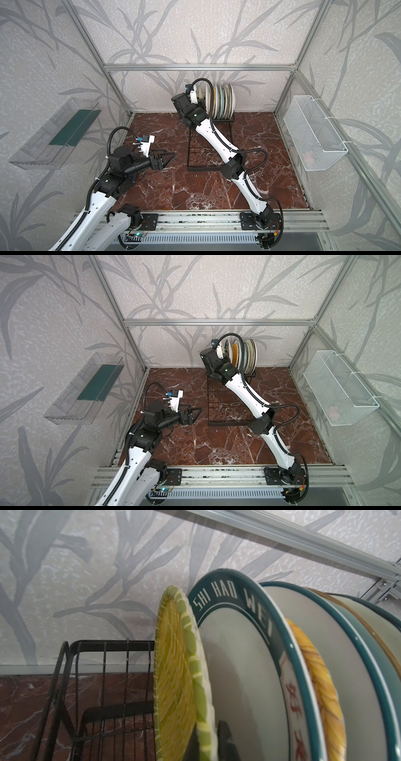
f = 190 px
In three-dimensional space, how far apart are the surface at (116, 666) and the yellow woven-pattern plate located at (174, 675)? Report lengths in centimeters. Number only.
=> 35.3
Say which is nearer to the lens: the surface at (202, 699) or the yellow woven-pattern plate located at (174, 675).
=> surface at (202, 699)
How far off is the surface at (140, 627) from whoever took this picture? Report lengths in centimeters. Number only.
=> 43.3
